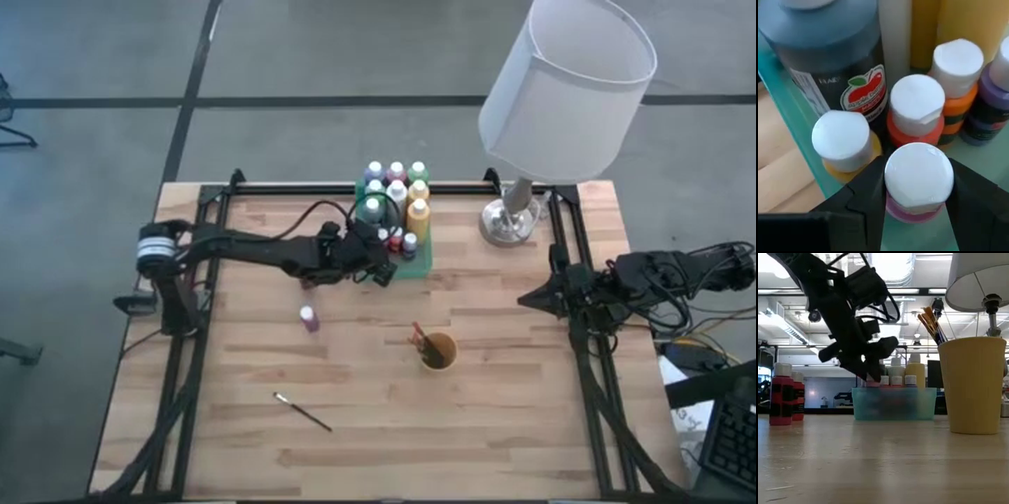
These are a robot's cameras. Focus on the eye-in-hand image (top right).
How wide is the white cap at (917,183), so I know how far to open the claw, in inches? 1 in
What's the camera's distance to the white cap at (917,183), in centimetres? 9 cm
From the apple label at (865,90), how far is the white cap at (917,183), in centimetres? 5 cm
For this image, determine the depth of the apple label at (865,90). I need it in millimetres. 111 mm
